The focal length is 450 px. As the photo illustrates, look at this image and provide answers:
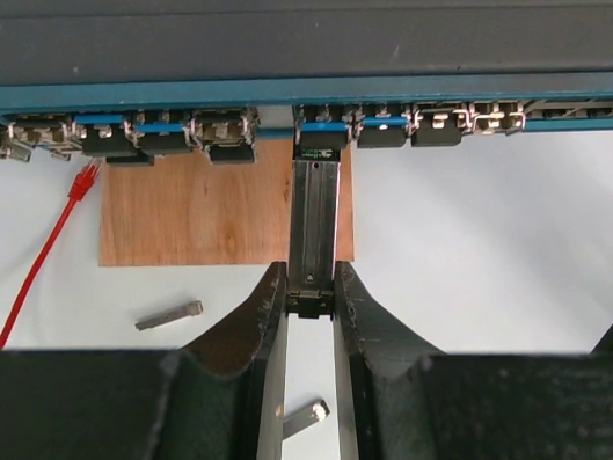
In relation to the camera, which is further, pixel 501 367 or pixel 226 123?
pixel 226 123

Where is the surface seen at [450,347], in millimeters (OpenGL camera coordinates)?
(130, -106, -408)

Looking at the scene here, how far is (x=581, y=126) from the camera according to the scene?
5.57 inches

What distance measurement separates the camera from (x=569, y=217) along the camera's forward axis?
1.383 ft

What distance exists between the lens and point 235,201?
15.72 inches

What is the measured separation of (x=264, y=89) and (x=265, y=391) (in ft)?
0.218

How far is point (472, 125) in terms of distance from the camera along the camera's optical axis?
0.366 ft

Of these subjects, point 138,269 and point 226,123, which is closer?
point 226,123

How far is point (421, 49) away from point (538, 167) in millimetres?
376

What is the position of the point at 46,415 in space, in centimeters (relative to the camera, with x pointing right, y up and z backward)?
(-1.8, -1.3, -3.2)

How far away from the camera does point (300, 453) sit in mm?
396

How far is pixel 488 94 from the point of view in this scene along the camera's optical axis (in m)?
0.104

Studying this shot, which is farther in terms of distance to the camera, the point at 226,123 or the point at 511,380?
the point at 226,123

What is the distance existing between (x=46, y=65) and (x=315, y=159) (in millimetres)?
69

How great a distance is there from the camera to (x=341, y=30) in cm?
10.4

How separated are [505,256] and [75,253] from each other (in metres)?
0.389

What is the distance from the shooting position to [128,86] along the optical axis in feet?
0.341

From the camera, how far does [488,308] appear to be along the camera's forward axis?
41.2cm

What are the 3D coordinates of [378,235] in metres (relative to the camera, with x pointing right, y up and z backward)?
(0.066, -0.005, -0.414)

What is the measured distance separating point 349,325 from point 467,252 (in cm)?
35.2

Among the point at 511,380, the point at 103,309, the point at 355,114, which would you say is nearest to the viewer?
the point at 511,380

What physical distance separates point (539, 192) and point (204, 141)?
39.1 cm

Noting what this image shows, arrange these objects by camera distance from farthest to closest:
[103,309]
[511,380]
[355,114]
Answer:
[103,309]
[355,114]
[511,380]
